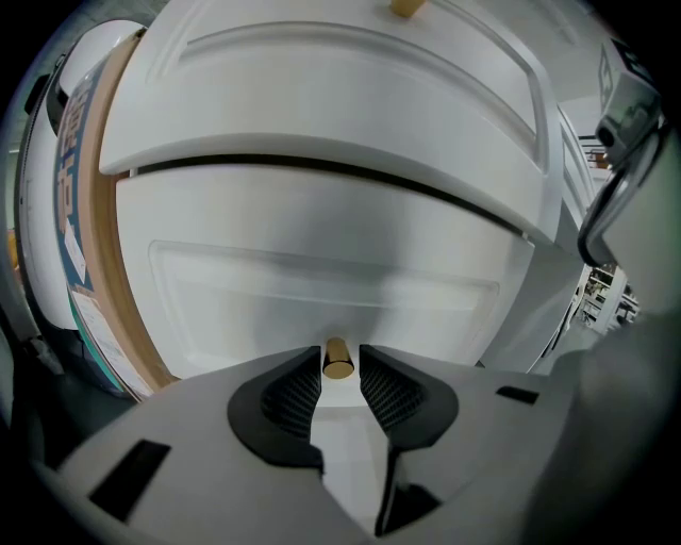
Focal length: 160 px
In the comparison between the spot at (293, 185) and the spot at (483, 241), the closer to the camera is the spot at (293, 185).
The spot at (425, 293) has a depth from the camera of 106 mm.
A straight line from the spot at (425, 293) to the drawer at pixel (318, 298) would be 74 mm long.
The distance from the spot at (483, 241) to the spot at (293, 185) is 131 mm.
The picture puts the drawer at pixel (318, 298) at a depth of 99 mm.
As the crow flies, the spot at (442, 247) to the spot at (352, 245) is 58 mm.
